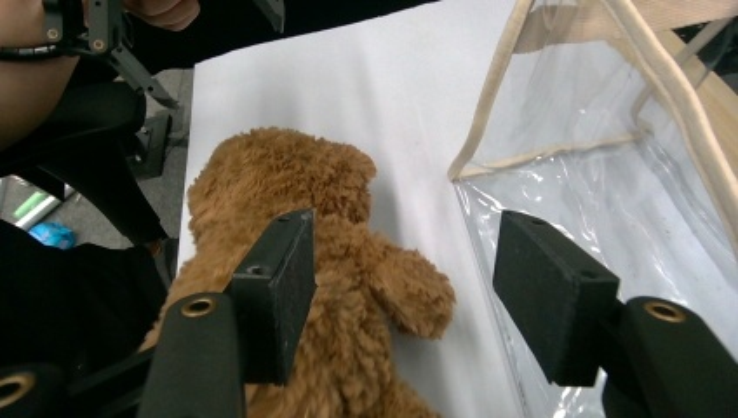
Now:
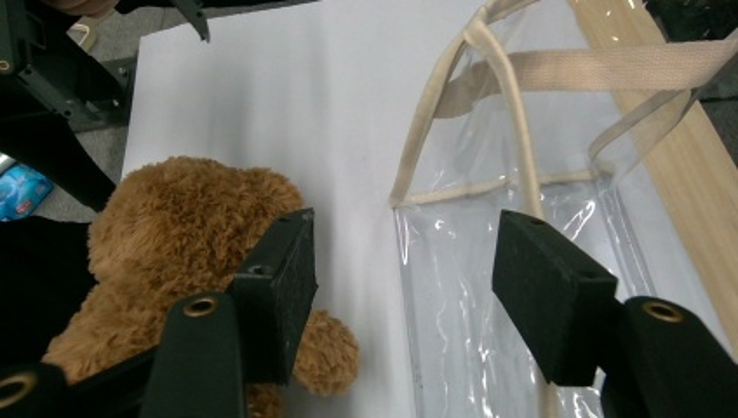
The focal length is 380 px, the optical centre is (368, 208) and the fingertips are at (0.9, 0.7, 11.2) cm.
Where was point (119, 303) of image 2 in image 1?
[237, 231]
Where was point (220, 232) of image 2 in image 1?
[316, 179]
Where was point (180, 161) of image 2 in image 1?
[268, 127]
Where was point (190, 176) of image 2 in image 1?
[283, 135]
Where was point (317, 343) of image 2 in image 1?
[419, 273]
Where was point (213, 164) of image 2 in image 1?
[296, 131]
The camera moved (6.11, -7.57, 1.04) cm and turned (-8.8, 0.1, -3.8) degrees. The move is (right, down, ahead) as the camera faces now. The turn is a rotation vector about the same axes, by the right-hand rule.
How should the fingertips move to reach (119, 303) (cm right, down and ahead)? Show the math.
Same point in image 1: (237, 231)
Lens distortion: small
Corrected for the turn = (237, 231) rotated by (8.8, -0.1, 3.8) degrees = (236, 164)
Disparity in y = 164 - 303 = -139 px
Pixels from centre = 164 - 208 = -44 px
Depth = (focal length * move down - pixels from centre * move ahead) / disparity = (380 * (-7.57) - (-44) * 1.04) / (-139) = (-2876.6 - (-45.76)) / (-139) = -2830.84 / (-139) = 20.4 cm
Right of the camera: about -13.6 cm
Down from the camera: about 5.2 cm
Offset = (right, down, depth) - fingertips = (-13.6, 5.2, 20.4) - (0.9, 0.7, 11.2) = (-14.5, 4.5, 9.2) cm
Would closing now pinch that exact spot? no
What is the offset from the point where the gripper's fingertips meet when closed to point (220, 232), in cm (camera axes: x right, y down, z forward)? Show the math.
Same point in image 1: (316, 179)
Lens distortion: small
Corrected for the turn = (316, 179) rotated by (8.8, -0.1, 3.8) degrees = (318, 116)
Disparity in y = 116 - 232 = -116 px
Pixels from centre = 116 - 208 = -92 px
Depth = (focal length * move down - pixels from centre * move ahead) / disparity = (380 * (-7.57) - (-92) * 1.04) / (-116) = (-2876.6 - (-95.68)) / (-116) = -2780.92 / (-116) = 24.0 cm
Right of the camera = (x - centre x) * depth / focal length = (220 - 368) * 24.0 / 380 = -9.3 cm
Down from the camera = (y - centre y) * depth / focal length = (232 - 208) * 24.0 / 380 = 1.5 cm
Offset = (right, down, depth) - fingertips = (-9.3, 1.5, 24.0) - (0.9, 0.7, 11.2) = (-10.2, 0.8, 12.8) cm
Would closing now pinch that exact spot? no
